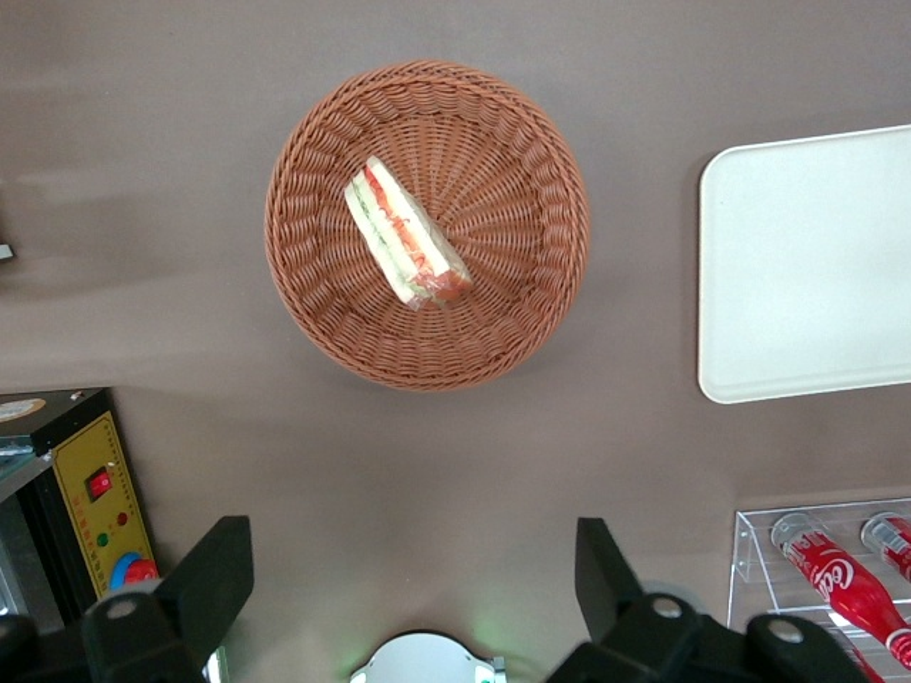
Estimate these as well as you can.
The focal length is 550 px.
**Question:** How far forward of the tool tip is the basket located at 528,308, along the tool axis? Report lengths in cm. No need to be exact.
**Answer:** 39 centimetres

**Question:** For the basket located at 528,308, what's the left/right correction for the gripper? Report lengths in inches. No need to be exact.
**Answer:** right: 3 inches

